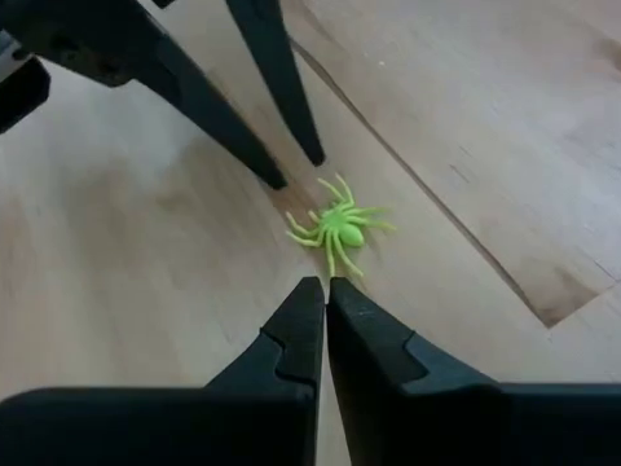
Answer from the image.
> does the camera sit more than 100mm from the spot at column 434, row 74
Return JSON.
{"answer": true}
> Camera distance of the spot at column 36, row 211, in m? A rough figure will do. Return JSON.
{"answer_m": 0.17}
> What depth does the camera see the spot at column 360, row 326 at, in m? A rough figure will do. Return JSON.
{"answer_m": 0.08}
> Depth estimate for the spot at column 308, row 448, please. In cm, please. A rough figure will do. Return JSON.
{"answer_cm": 4}
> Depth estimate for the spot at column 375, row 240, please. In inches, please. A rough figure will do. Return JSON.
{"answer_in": 5}
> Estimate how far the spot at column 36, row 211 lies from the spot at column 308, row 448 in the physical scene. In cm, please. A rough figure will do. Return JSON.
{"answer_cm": 17}
